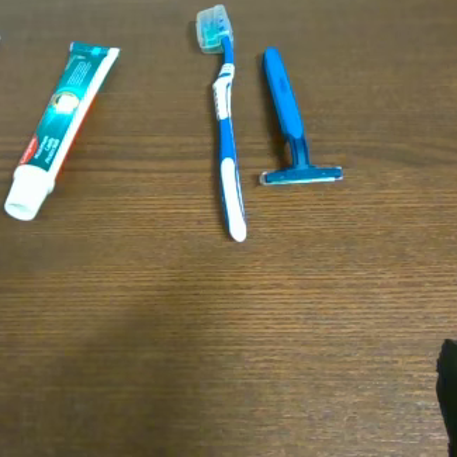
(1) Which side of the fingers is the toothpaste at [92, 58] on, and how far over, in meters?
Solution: left by 0.072 m
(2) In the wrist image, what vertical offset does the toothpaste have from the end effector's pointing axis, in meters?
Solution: up by 0.032 m
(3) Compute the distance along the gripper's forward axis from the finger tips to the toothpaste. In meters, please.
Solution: 0.250 m
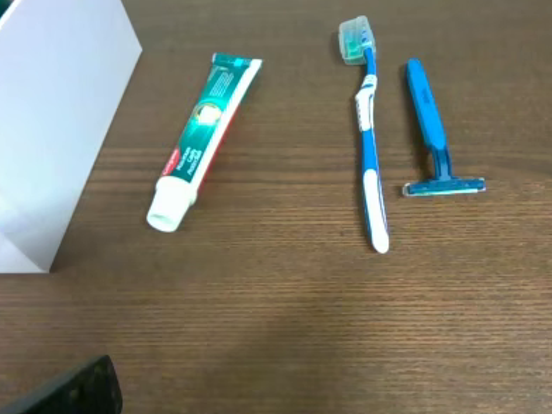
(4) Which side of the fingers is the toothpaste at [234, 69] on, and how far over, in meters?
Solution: left by 0.072 m
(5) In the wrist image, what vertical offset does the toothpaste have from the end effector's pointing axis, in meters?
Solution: up by 0.032 m
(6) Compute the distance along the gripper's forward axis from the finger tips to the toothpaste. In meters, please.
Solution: 0.250 m
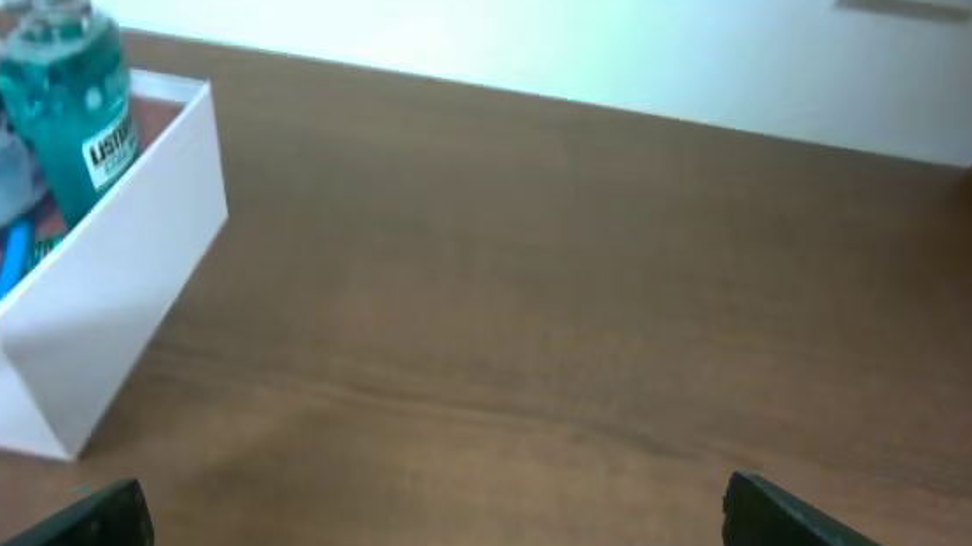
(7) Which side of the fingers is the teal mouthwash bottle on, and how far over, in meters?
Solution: left by 0.153 m
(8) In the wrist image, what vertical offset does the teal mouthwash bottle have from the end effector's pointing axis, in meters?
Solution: up by 0.059 m
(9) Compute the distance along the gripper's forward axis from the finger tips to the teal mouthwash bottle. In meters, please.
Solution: 0.184 m
